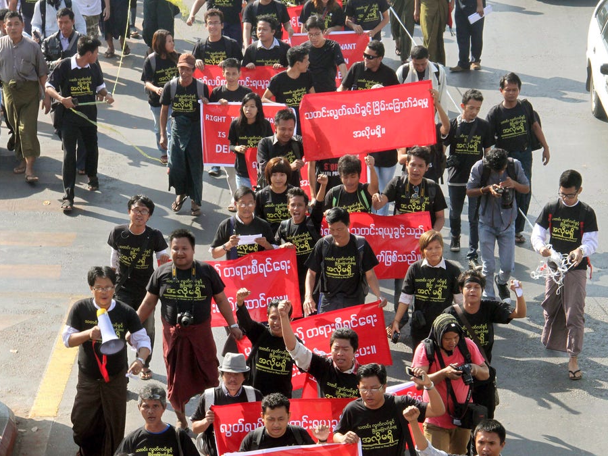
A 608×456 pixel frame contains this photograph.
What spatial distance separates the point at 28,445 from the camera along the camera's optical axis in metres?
17.9

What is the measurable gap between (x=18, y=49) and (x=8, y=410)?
32.1 feet

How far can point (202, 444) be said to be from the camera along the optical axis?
1613 cm

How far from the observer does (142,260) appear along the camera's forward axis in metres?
19.3

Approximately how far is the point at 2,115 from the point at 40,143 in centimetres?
116

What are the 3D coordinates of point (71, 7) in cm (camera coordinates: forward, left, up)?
(3063, 321, 305)

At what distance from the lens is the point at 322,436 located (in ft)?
49.3

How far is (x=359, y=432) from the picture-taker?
15.1 metres

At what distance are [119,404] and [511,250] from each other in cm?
645

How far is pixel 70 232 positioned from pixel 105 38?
14386 mm

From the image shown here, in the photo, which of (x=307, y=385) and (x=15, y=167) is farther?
(x=15, y=167)

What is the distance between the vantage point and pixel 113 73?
122 feet

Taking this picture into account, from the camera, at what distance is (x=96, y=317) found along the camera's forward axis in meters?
16.7

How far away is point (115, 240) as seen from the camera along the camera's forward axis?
63.5 ft

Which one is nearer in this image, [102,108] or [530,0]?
[102,108]

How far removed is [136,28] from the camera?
136 feet

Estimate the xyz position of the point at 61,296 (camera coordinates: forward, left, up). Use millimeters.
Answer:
(23045, 2520, -715)

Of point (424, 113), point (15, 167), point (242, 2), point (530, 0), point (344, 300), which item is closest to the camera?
point (344, 300)

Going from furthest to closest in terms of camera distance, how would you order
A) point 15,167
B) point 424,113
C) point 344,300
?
1. point 15,167
2. point 424,113
3. point 344,300

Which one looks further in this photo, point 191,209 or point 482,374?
point 191,209

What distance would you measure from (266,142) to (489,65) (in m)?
15.5

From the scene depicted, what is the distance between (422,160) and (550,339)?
2240 millimetres

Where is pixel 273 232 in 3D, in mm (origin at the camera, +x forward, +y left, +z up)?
(20721, 287, -38)
